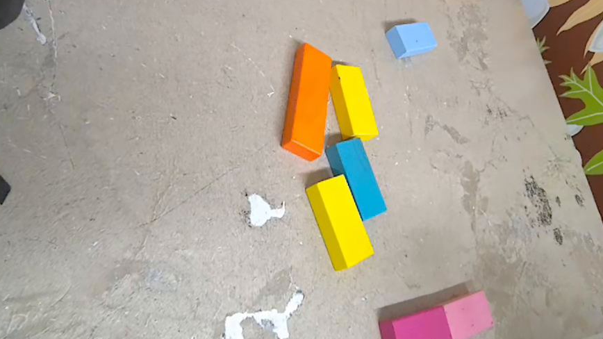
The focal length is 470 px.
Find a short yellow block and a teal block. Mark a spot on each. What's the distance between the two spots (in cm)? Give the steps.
Short yellow block: pixel (354, 103), depth ~ 39.0 cm
Teal block: pixel (358, 178), depth ~ 36.3 cm
Difference across the image ~ 5.6 cm
Depth difference = 39.0 - 36.3 = 2.7 cm
Distance = sqrt(difference across the image**2 + depth difference**2) = sqrt(5.6**2 + 2.7**2) = 6.2 cm
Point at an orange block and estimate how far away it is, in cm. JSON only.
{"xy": [308, 103], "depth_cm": 35.9}
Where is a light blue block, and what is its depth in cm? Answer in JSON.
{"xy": [410, 39], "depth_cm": 47.7}
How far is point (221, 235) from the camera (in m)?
0.294
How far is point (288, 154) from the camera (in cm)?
34.9
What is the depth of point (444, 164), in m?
0.464
